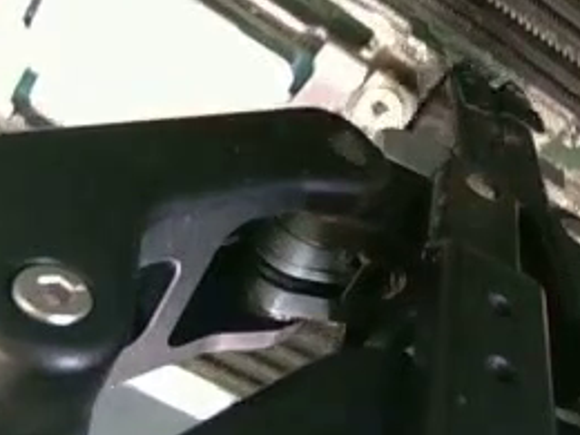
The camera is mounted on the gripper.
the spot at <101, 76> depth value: 0.167 metres
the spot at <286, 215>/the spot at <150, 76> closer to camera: the spot at <286, 215>
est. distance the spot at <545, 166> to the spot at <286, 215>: 0.078 metres
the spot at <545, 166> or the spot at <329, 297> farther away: the spot at <545, 166>
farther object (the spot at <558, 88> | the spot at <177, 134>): the spot at <558, 88>
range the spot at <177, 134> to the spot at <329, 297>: 0.029 metres
